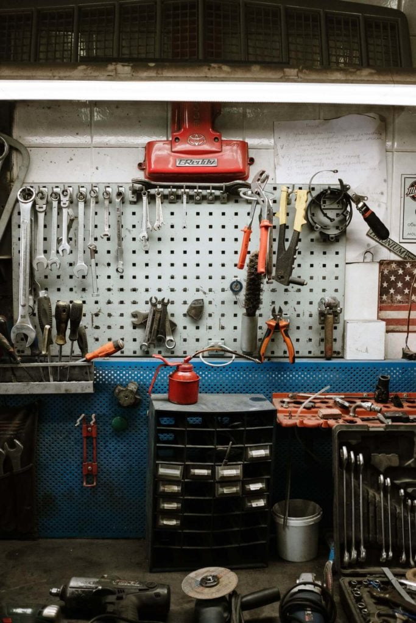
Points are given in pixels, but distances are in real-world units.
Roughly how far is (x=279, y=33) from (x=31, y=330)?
1822 mm

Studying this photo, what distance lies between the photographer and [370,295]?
8.36 ft

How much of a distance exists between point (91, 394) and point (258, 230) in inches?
44.0

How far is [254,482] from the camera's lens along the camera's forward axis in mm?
2127

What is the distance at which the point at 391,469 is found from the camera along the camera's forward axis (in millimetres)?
2113

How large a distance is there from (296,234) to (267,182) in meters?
0.33

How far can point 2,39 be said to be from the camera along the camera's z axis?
241cm

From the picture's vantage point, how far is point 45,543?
238cm

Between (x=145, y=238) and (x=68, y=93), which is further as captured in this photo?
(x=145, y=238)

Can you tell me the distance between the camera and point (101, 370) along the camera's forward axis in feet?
7.79

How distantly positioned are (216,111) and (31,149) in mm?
909

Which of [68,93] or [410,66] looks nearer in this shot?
[68,93]

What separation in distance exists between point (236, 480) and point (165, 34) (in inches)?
79.9

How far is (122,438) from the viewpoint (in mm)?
2418

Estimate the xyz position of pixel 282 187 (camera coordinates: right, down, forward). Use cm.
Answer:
(35, -58, 241)

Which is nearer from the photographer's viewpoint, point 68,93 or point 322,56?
point 68,93

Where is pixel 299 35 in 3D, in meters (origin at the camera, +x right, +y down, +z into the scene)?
(0.44, -1.32, 2.44)

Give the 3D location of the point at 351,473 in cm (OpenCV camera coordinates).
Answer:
(59, 66, 208)

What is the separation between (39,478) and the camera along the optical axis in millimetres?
2408

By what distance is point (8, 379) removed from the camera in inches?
87.9

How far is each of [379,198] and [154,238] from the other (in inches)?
44.3
